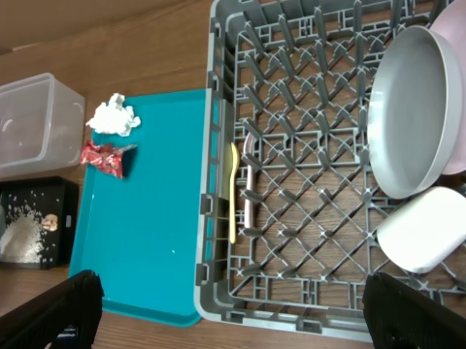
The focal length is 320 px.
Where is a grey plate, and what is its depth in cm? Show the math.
Position in the image: (416, 95)
Opposite edges: (400, 198), (428, 30)
Size in pixels = √((428 − 400)² + (198 − 30)²) = 170 px
True size ≈ 17.1 cm
Depth = focal length × true size / size in pixels = 320 × 17.1 / 170 = 32.2 cm
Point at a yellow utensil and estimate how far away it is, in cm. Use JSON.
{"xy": [233, 146], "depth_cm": 50.8}
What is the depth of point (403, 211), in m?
0.36
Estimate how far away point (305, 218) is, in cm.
45.7
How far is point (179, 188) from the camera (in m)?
0.57
